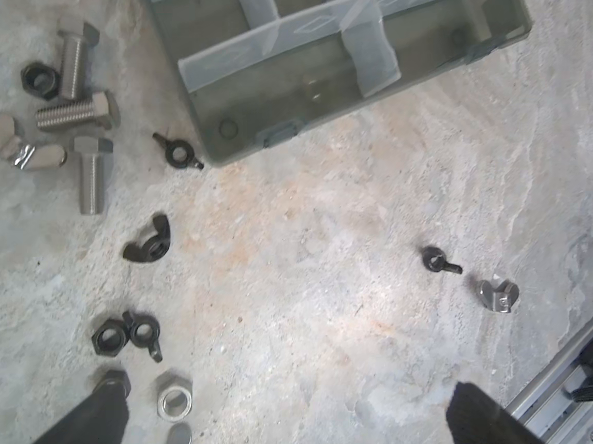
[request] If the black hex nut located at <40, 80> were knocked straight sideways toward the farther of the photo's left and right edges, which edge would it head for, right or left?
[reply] right
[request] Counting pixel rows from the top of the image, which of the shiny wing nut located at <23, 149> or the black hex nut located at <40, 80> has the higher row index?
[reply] the shiny wing nut
